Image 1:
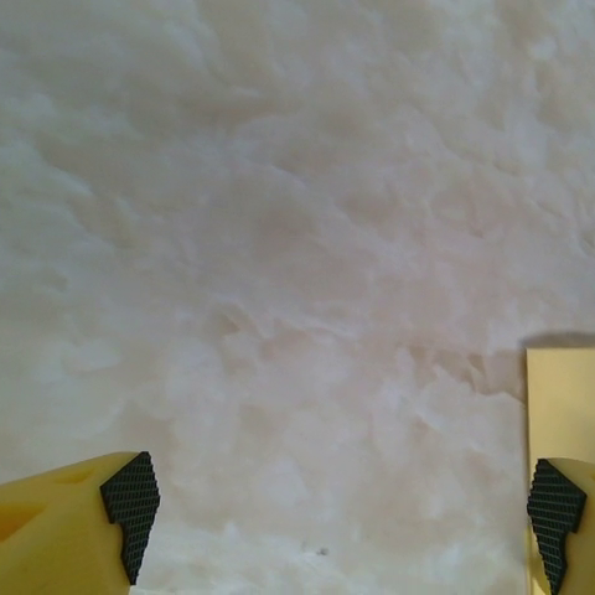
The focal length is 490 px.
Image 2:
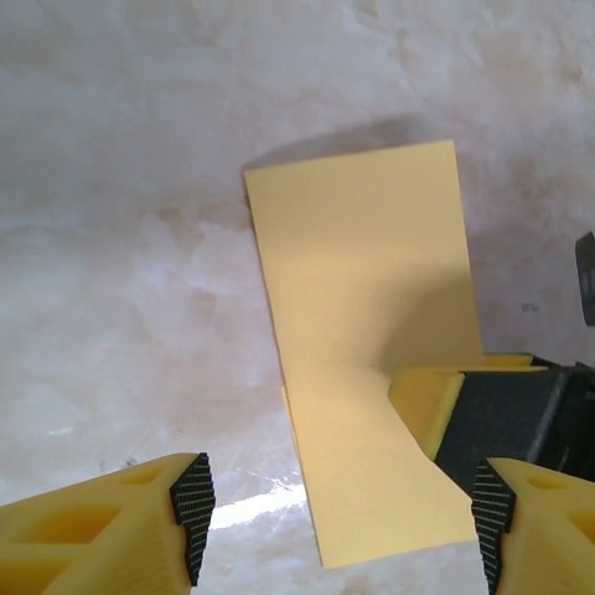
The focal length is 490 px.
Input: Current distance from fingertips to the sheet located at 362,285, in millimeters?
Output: ~135 millimetres.
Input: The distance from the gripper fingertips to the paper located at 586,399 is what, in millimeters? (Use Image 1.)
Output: ~228 millimetres.
